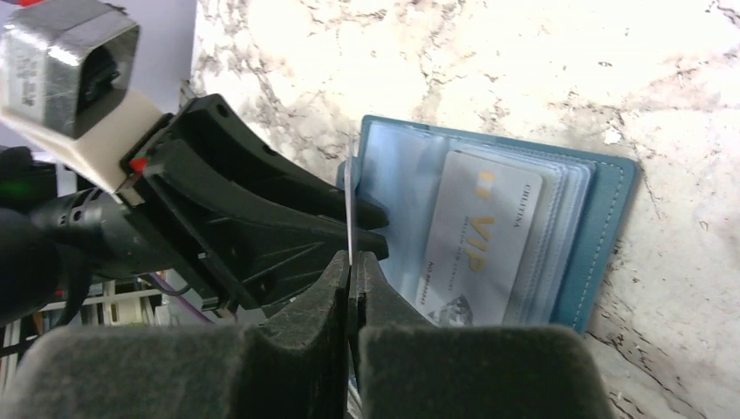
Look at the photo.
### Must the jaws be moved left so they line up with the white credit card at (489,191)?
a) Yes b) No
b) No

### Teleop check — nudging the hand 0.04 metres forward, would it still be short of the card holder at (404,147)?
a) Yes b) No
a) Yes

### How far apart sideways are the gripper tips and the card holder at (404,147), and in what direction?
a) left by 0.026 metres b) right by 0.026 metres
b) right by 0.026 metres

